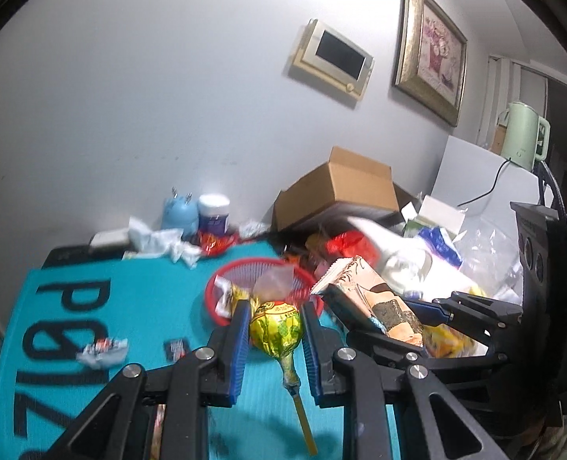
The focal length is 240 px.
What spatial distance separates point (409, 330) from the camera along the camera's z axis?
5.77 inches

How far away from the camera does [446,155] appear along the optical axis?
0.79m

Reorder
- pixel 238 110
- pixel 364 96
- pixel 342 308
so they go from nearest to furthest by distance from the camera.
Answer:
1. pixel 342 308
2. pixel 238 110
3. pixel 364 96

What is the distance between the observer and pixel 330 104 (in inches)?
23.30

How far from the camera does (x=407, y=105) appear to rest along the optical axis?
70.7 centimetres

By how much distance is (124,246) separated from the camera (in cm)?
44.9

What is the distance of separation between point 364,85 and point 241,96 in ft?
1.16

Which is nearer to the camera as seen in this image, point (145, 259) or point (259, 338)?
point (259, 338)

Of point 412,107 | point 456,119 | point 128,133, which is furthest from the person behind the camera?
point 456,119

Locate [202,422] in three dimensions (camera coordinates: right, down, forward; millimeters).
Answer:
(-22, 52, 48)

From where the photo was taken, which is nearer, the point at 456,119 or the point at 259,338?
the point at 259,338

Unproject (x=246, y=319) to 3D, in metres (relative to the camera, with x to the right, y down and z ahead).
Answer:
(-0.017, 0.040, 0.104)

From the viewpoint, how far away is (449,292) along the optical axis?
1.016 ft

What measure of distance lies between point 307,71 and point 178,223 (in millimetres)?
471

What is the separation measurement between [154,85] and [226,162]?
0.26 m

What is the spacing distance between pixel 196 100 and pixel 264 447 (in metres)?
0.61

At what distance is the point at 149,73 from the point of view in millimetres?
367

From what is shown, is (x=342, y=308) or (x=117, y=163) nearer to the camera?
(x=342, y=308)

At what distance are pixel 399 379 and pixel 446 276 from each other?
1.199 feet

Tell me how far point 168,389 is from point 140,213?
1.785ft

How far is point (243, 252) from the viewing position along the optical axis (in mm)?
538

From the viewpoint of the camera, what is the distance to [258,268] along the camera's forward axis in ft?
1.42

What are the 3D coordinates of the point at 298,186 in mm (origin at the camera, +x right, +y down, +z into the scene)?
(35, -100, 557)
